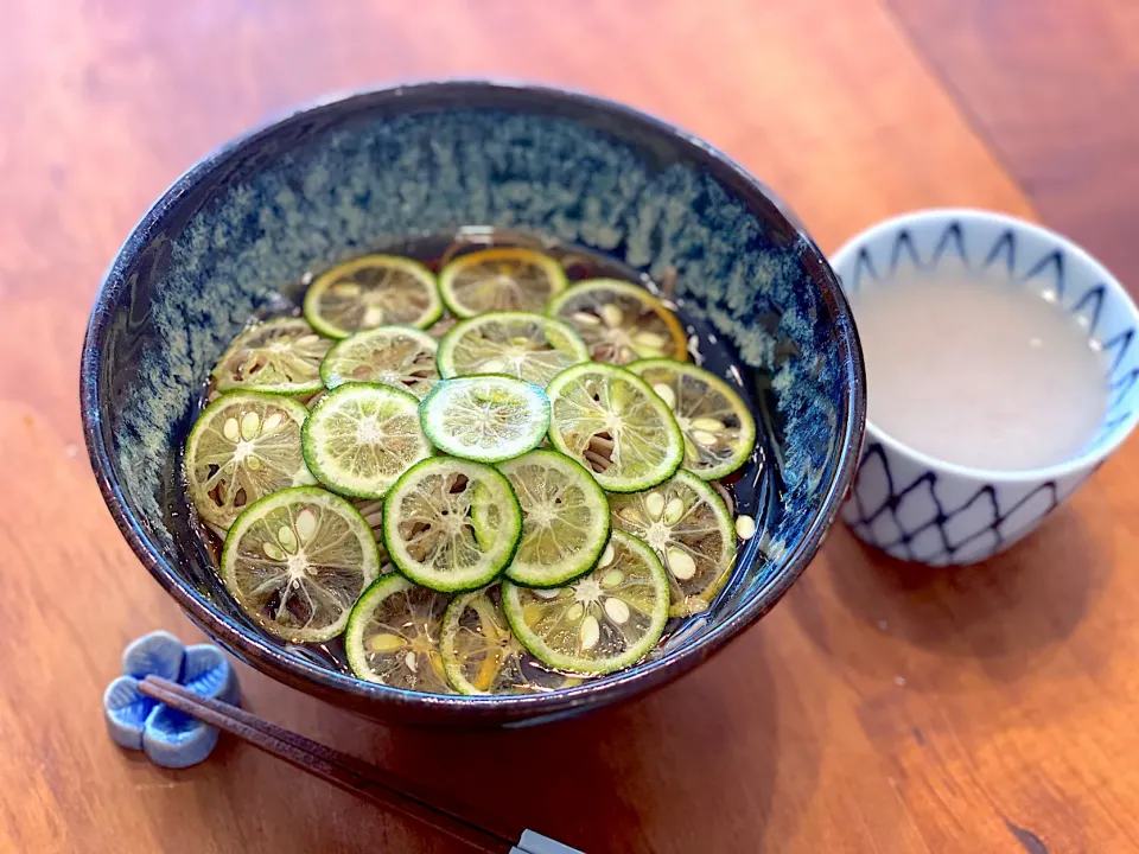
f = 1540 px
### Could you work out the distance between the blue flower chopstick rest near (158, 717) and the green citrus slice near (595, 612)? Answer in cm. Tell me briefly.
I'd say 10.6 cm.

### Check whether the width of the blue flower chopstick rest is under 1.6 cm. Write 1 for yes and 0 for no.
0

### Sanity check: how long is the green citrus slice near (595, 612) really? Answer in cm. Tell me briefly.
It's 3.6 cm long.

